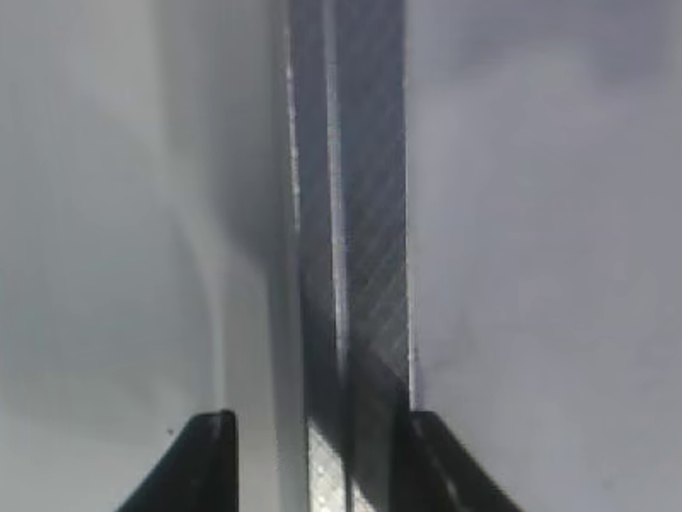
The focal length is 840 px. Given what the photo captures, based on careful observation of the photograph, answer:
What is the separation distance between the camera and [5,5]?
4.34 inches

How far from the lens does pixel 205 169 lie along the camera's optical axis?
111 millimetres

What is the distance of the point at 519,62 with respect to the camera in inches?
4.38

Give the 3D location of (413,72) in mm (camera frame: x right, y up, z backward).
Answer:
(9, 23, -107)

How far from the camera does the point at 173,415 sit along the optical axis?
122 mm

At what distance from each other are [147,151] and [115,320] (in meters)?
0.025

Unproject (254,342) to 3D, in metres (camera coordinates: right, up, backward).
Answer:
(-0.012, -0.012, -0.118)

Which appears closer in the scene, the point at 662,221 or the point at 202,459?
the point at 202,459

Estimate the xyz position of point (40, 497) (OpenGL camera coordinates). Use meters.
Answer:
(-0.046, -0.037, -0.128)

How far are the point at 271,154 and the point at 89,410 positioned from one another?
50mm

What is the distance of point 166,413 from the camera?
0.401 ft

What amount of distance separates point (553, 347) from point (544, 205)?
0.067 ft

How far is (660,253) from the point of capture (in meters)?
0.121

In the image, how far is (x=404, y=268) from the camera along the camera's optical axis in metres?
0.113

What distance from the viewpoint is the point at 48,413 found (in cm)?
12.5

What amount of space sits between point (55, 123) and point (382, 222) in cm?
4.7

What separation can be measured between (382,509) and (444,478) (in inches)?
1.03

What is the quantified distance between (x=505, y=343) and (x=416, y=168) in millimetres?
29

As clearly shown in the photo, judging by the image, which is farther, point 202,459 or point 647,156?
point 647,156

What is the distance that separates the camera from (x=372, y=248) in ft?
0.364
